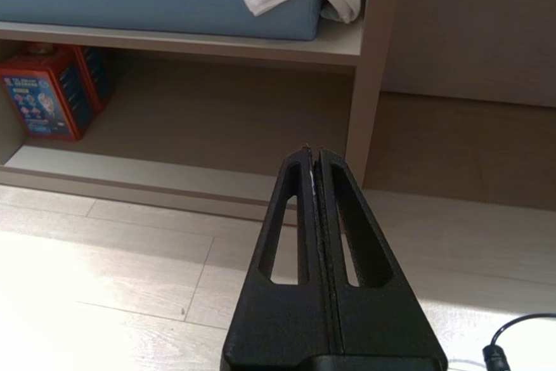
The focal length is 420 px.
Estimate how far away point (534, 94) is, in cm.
113.8
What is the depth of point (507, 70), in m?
1.106
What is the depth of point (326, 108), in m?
1.072
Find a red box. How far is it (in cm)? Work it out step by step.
Position in the image: (40, 77)
Edges: (31, 52), (60, 138)
Size in the image = √((60 - 31)² + (138 - 52)²) = 91 px
Actual size ≈ 20.1 cm
Distance from the camera = focal length · actual size / size in the image = 420 · 20.1 / 91 = 92.8 cm
